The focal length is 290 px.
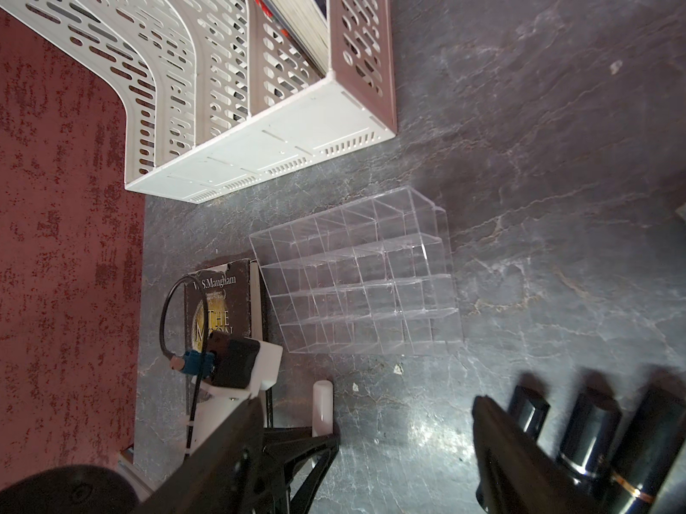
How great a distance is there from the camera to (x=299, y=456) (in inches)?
8.77

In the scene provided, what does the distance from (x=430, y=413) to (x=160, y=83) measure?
0.41m

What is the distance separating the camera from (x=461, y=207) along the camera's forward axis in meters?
0.21

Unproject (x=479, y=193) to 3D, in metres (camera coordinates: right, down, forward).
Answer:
(0.101, -0.044, 0.205)

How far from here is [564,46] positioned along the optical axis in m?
0.18

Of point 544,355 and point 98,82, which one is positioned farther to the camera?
point 98,82

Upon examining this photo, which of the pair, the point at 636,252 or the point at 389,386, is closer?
the point at 636,252

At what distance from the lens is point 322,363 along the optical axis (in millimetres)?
288

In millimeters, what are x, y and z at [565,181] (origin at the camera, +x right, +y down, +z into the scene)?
(143, -45, 174)

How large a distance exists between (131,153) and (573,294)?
0.47 m

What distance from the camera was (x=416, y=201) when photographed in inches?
9.17

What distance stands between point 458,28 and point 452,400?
0.27 meters

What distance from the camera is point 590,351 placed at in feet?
0.54

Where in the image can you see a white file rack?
(246, 111)

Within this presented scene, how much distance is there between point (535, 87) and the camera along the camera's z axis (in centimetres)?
18.5

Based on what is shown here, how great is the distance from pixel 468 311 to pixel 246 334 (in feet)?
0.76

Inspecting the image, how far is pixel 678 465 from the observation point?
142 millimetres

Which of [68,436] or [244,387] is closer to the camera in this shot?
[244,387]
